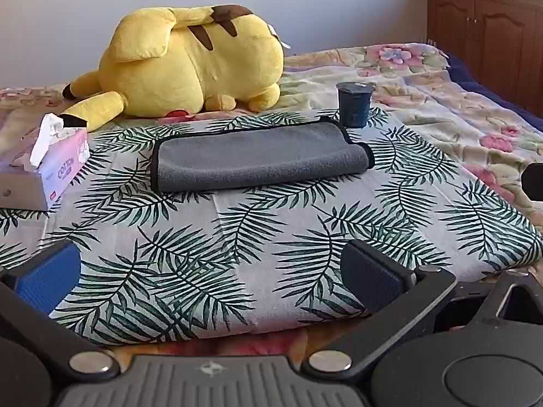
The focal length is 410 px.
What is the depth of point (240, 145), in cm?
56.1
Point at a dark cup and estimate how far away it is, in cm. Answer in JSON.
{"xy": [355, 104], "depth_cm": 60.5}
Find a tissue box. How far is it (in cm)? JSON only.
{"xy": [41, 167], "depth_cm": 43.2}
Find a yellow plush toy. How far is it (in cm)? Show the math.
Pixel: (193, 63)
Edges: (98, 63), (283, 58)
Size in pixels = √((283 - 98)² + (63 - 58)²) = 185 px
Actual size ≈ 35.8 cm
Distance = focal length × actual size / size in pixels = 410 × 35.8 / 185 = 79.3 cm
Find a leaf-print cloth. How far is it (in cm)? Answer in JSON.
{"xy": [220, 235], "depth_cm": 38.9}
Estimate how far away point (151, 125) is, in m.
0.669
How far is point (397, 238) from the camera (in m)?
0.356
